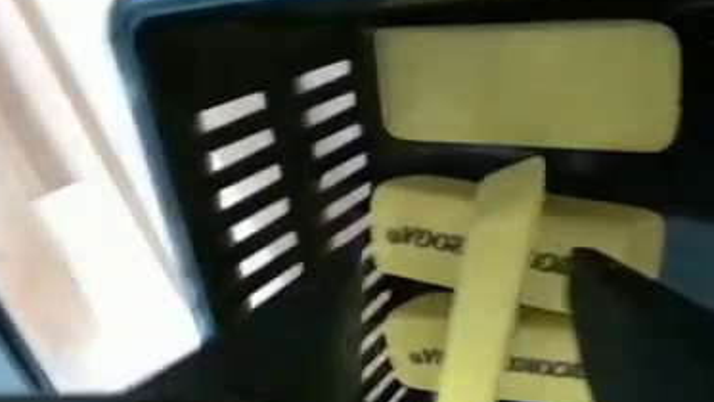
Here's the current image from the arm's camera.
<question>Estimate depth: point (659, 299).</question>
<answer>3.2 inches</answer>
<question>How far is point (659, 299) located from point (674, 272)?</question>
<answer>1.8 inches</answer>
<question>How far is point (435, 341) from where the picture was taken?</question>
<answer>5.4 inches</answer>
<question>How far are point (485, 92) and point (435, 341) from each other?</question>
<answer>2.2 inches</answer>
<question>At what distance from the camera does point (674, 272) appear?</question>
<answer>4.8 inches</answer>
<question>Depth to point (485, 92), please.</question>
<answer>4.7 inches</answer>
